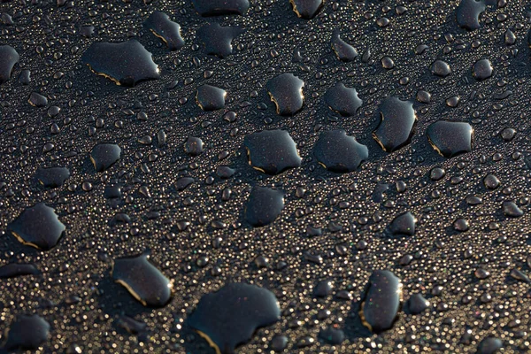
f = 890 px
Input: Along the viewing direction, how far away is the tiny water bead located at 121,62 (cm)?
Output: 12.7
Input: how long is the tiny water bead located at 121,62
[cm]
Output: 1.1
